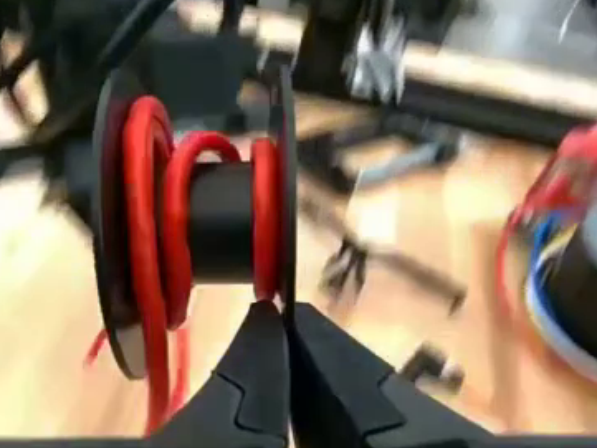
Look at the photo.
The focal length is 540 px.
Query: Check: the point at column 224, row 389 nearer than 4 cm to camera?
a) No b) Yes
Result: a
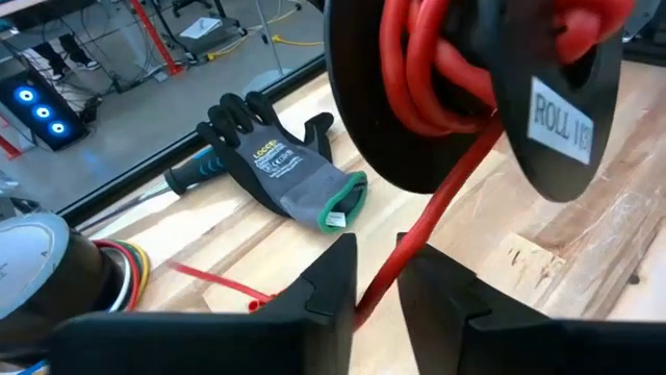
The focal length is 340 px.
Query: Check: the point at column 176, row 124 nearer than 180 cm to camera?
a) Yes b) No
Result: b
